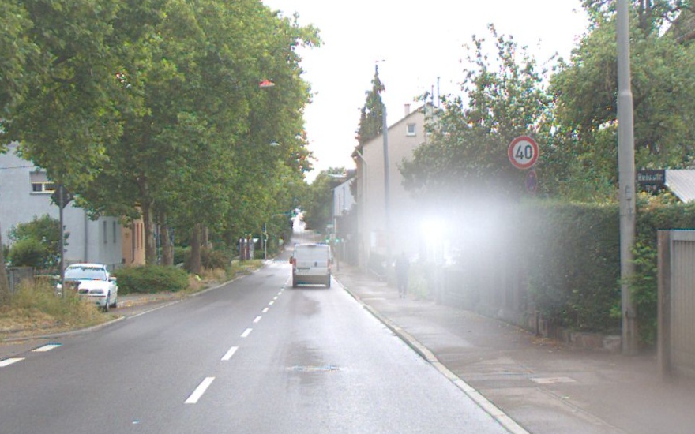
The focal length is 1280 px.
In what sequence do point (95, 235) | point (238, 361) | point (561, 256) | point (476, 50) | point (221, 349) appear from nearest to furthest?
point (238, 361) < point (561, 256) < point (221, 349) < point (476, 50) < point (95, 235)

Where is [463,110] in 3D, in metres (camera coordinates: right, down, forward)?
(3.03, -2.63, 33.23)

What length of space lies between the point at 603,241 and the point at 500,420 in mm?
7752

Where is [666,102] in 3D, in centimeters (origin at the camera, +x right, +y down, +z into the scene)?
(590, -202, 2368)

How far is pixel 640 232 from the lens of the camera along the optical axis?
1921cm

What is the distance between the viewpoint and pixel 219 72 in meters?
50.5

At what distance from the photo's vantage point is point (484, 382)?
644 inches

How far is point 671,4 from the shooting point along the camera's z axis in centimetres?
2737

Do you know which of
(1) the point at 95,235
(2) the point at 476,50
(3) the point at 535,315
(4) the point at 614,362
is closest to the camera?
(4) the point at 614,362

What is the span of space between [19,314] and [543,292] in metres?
11.1

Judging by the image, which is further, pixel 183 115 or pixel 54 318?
pixel 183 115

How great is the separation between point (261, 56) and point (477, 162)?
18.7 m

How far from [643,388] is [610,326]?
17.4ft

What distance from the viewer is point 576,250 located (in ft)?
66.9

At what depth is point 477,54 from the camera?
32.9 m

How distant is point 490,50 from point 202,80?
62.3ft

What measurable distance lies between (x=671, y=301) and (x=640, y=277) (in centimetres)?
330

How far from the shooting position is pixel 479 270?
1327 inches

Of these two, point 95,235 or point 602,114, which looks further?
point 95,235

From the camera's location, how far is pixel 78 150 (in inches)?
1242

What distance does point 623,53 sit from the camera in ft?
63.1

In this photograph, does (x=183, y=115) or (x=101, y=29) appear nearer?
(x=101, y=29)

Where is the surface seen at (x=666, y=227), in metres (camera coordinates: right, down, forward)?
(4.73, 0.16, 18.92)
